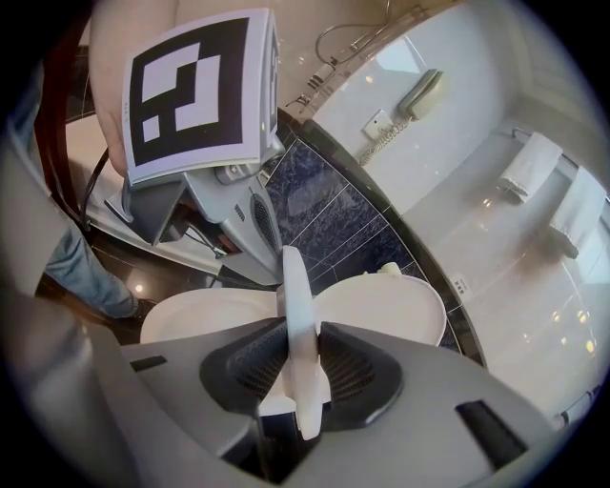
which one is more distant the spot at column 298, row 125 or the spot at column 325, row 280
The spot at column 325, row 280.
Do you think the spot at column 288, row 280 or the spot at column 282, row 170 is closer to the camera?
The spot at column 288, row 280.
Under 200 mm from the camera, the spot at column 269, row 338?
Yep.
Work out how far the spot at column 396, row 275 is from the camera's viewpoint.
Around 374 mm.
Estimate the distance from the camera to the spot at column 361, row 139.
Around 354 mm.
